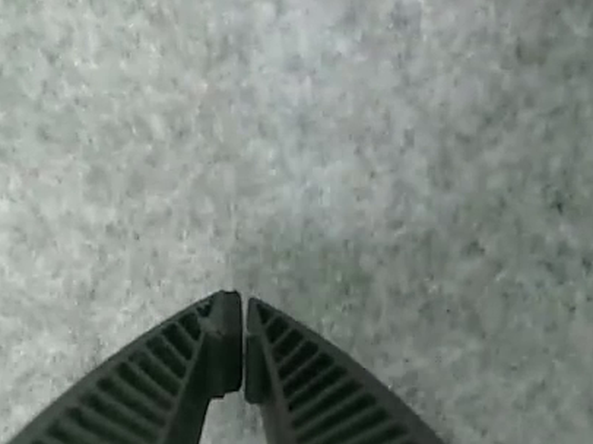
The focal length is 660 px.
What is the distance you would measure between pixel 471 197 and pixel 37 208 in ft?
0.300

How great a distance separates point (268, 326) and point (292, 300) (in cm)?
1.7

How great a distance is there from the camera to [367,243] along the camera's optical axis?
0.449 feet

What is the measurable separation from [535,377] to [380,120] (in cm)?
6.1

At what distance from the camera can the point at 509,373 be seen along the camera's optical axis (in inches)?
5.28

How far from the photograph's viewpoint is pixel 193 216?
0.139 metres

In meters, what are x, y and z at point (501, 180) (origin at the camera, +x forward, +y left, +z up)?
(0.137, -0.042, 0.009)

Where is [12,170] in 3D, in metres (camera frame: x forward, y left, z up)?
(0.141, 0.061, 0.011)

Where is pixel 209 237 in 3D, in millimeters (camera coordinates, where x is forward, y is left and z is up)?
(138, 18, -3)

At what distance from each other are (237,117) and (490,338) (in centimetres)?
6.9

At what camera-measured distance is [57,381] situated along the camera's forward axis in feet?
0.454

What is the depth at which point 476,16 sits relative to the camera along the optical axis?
139 millimetres

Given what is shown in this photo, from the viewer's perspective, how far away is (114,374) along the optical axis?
103 mm

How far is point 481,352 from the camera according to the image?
5.30 inches

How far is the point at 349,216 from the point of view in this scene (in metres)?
0.137

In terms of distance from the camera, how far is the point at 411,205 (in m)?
0.137

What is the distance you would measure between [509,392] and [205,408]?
6.1cm
